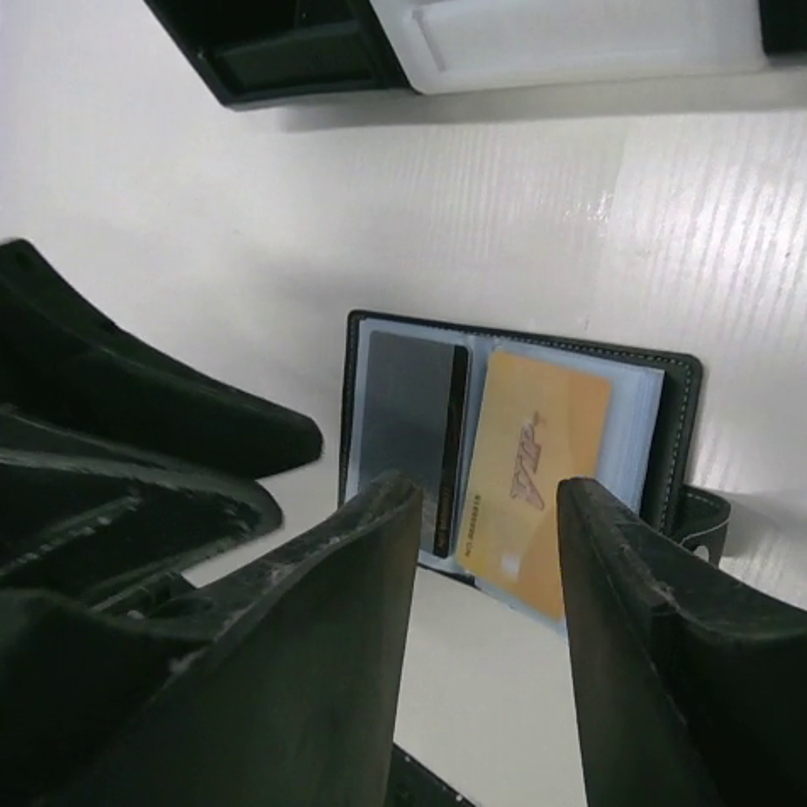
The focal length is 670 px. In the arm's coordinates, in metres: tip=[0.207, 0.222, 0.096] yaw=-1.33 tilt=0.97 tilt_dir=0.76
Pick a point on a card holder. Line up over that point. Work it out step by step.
Card holder: pixel (684, 512)
Going straight down, the gripper lands at: (641, 445)
Error right in the image ~ 0.012 m
Error up in the image ~ -0.022 m
Image right, in the arm's axes = (cos(yaw), sin(yaw)) = (cos(-1.33), sin(-1.33)) = (0.238, -0.971)
Image up, in the arm's axes = (-sin(yaw), cos(yaw)) = (0.971, 0.238)
Move = error right * image right + error up * image up = 0.012 * (0.238, -0.971) + (-0.022) * (0.971, 0.238) = (-0.019, -0.017) m
New position = tip + move = (0.207, 0.222) + (-0.019, -0.017) = (0.188, 0.205) m
Distance to move = sqrt((-0.019)**2 + (-0.017)**2) = 0.025 m
Lined up before moving (within 0.02 m)? 0.025 >= 0.02, so no
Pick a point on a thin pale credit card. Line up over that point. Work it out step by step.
Thin pale credit card: pixel (545, 411)
Going straight down, the gripper lands at: (641, 445)
Error right in the image ~ -0.038 m
Error up in the image ~ 0.009 m
Image right, in the arm's axes = (cos(yaw), sin(yaw)) = (cos(-1.33), sin(-1.33)) = (0.238, -0.971)
Image up, in the arm's axes = (-sin(yaw), cos(yaw)) = (0.971, 0.238)
Move = error right * image right + error up * image up = -0.038 * (0.238, -0.971) + 0.009 * (0.971, 0.238) = (0.000, 0.039) m
New position = tip + move = (0.207, 0.222) + (0.000, 0.039) = (0.207, 0.261) m
Distance to move = sqrt(0.000**2 + 0.039**2) = 0.039 m
Lined up before moving (within 0.02 m)? 0.039 >= 0.02, so no
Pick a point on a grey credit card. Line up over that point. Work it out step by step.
Grey credit card: pixel (417, 377)
Going straight down, the gripper lands at: (641, 445)
Error right in the image ~ -0.099 m
Error up in the image ~ 0.020 m
Image right, in the arm's axes = (cos(yaw), sin(yaw)) = (cos(-1.33), sin(-1.33)) = (0.238, -0.971)
Image up, in the arm's axes = (-sin(yaw), cos(yaw)) = (0.971, 0.238)
Move = error right * image right + error up * image up = -0.099 * (0.238, -0.971) + 0.020 * (0.971, 0.238) = (-0.004, 0.101) m
New position = tip + move = (0.207, 0.222) + (-0.004, 0.101) = (0.203, 0.323) m
Distance to move = sqrt((-0.004)**2 + 0.101**2) = 0.101 m
Lined up before moving (within 0.02 m)? 0.101 >= 0.02, so no
